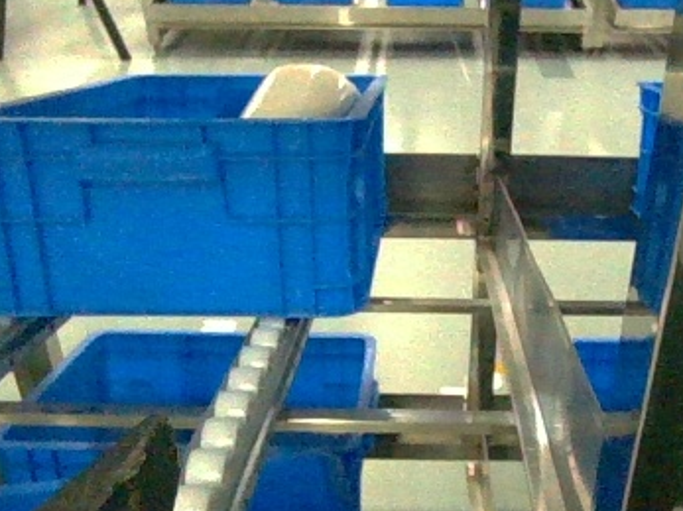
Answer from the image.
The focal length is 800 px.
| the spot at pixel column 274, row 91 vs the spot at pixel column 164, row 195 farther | spot at pixel column 274, row 91 |
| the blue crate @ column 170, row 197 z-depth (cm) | 63 |
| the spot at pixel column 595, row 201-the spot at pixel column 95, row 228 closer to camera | spot at pixel column 95, row 228 |
